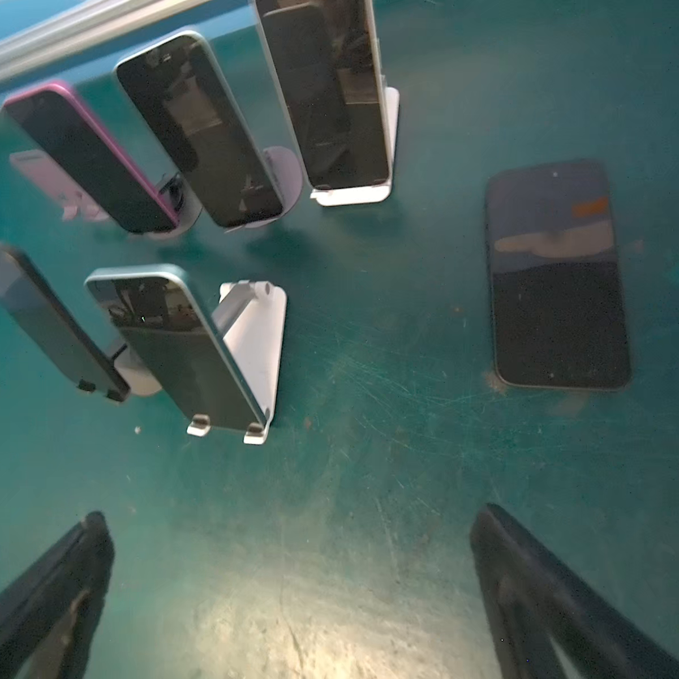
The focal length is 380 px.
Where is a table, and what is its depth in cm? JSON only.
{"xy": [385, 470], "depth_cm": 26.2}
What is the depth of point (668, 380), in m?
0.22
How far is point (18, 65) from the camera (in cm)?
53.0
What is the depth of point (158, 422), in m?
0.35
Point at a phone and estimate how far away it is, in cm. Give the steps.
Position in the image: (558, 273)
Edges: (549, 163), (564, 388)
Apparent size = sqrt((564 - 549)^2 + (388 - 163)^2) = 225 px
Physical size ≈ 14.9 cm
Distance from the camera = focal length * physical size / apparent size = 380 * 14.9 / 225 = 25.2 cm
